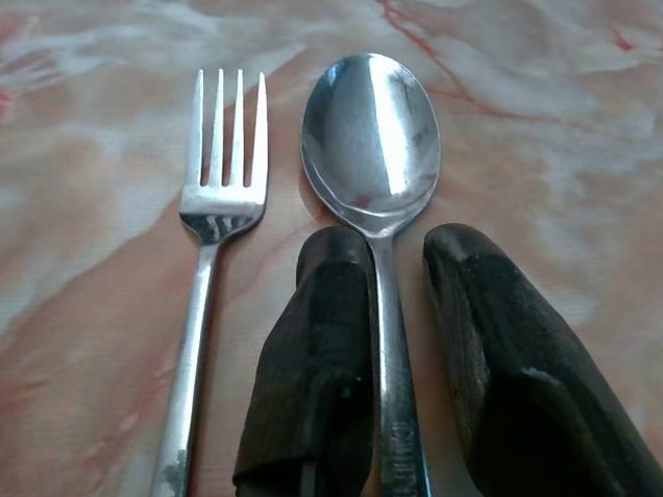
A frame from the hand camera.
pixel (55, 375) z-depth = 0.092 m
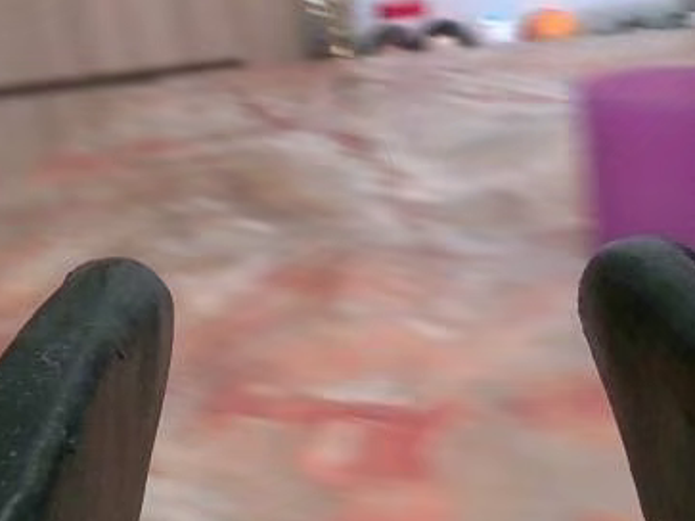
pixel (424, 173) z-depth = 0.522 m
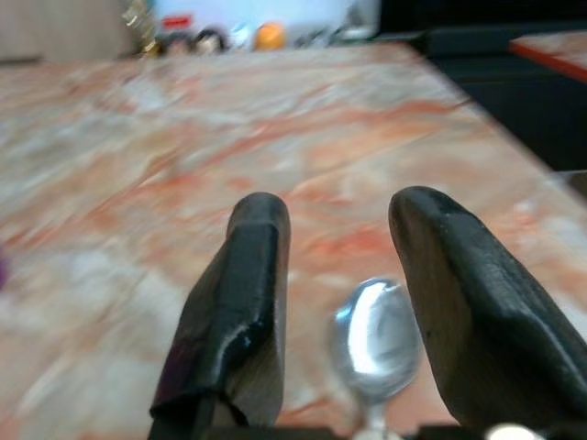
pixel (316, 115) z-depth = 0.459 m
